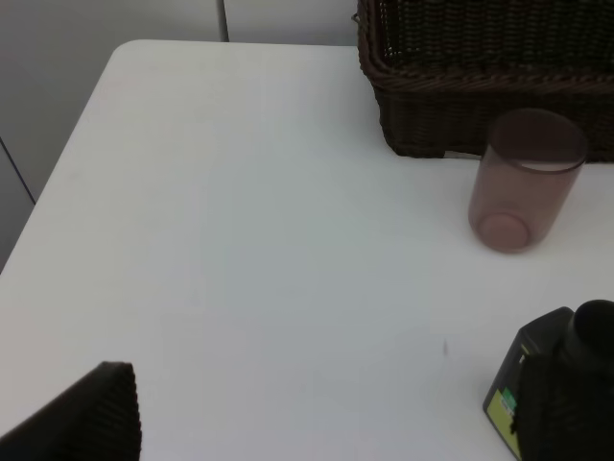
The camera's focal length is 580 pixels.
(1) Tell me the distance from the viewpoint to pixel (161, 372).
Solution: 393 mm
(2) Report the depth value at the black pump bottle near (545, 333).
Solution: 300 mm
(3) distance from camera to pixel (21, 198)?
Solution: 976 mm
(4) What's the range from the camera to pixel (496, 87)?
Solution: 445 mm
(5) For this image, determine the depth of pixel (73, 210).
Solution: 487 mm
(6) Give me the range from the camera to pixel (393, 220).
Solution: 483 mm
(7) Pixel (533, 45) is how far from the camera?
Solution: 595 mm
